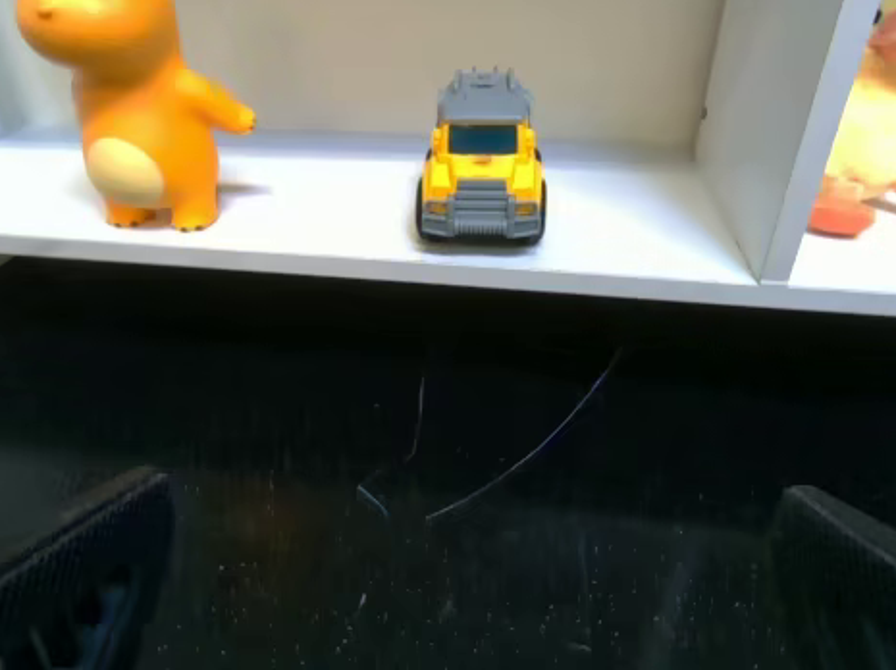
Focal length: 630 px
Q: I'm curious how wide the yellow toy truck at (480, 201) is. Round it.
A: 5 cm.
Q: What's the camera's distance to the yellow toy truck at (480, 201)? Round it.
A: 28 cm.
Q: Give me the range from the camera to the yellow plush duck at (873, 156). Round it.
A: 32 cm.
